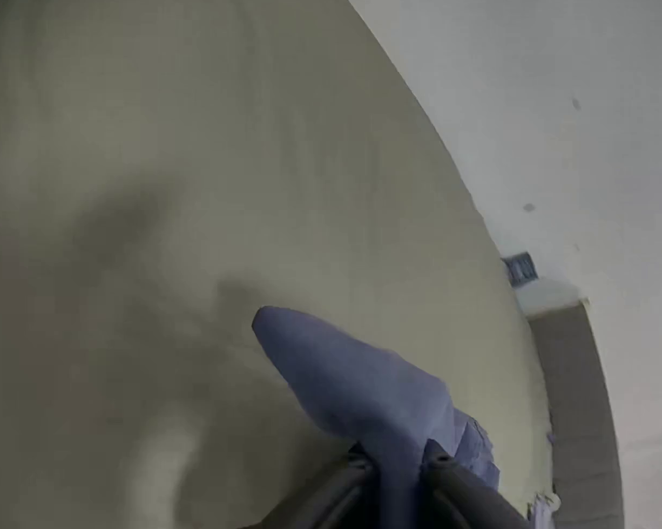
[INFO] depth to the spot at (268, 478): 13.6 cm
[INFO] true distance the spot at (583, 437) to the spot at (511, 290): 65.7 cm
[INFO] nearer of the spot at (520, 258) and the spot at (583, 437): the spot at (583, 437)
